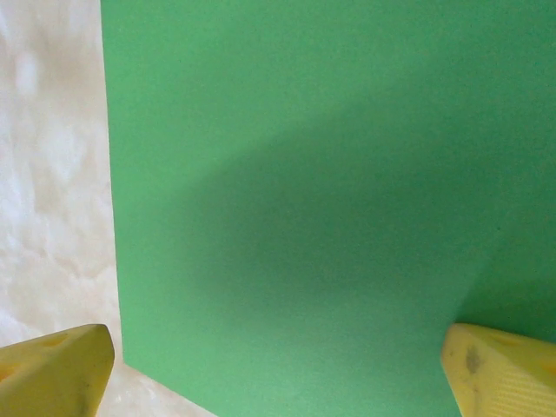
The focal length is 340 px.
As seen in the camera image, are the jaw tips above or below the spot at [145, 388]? above
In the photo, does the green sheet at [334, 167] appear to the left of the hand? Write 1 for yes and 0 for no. 0
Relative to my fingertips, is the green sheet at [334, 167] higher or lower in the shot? higher
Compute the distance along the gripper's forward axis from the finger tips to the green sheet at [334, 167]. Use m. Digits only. 0.016
